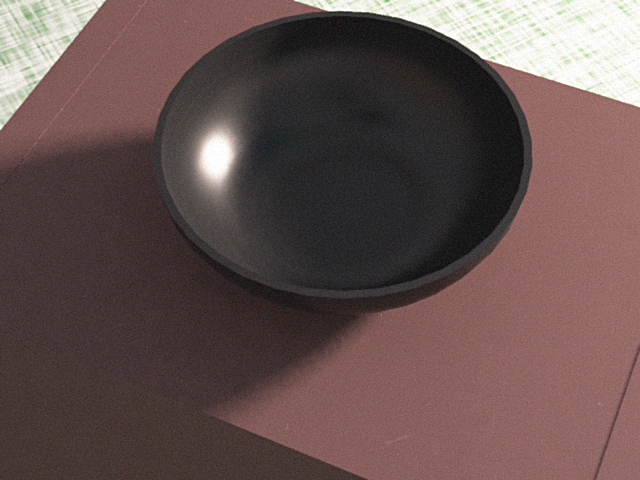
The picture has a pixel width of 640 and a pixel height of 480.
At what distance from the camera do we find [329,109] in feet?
1.62

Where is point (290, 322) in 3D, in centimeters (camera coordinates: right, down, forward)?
(-1.1, 3.0, 44.5)

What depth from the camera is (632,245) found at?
466 mm

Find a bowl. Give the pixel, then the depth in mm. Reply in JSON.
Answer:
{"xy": [342, 161], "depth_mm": 486}

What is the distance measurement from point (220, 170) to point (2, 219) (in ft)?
0.29

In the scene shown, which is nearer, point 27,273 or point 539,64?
point 27,273

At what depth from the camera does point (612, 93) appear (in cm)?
110.5

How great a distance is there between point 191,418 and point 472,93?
0.17 m

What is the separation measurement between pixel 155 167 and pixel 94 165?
66 mm

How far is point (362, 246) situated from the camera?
46.1cm

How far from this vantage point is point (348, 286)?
1.474ft

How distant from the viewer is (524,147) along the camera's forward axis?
1.441 ft

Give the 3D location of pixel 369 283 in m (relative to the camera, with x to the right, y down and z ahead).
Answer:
(0.018, 0.016, 0.450)

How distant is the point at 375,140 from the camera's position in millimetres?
492

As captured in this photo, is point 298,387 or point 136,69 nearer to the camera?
point 298,387

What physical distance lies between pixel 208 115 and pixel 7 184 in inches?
3.39

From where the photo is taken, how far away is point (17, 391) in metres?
0.48

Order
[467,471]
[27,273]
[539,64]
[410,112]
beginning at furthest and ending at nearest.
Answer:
1. [539,64]
2. [410,112]
3. [27,273]
4. [467,471]
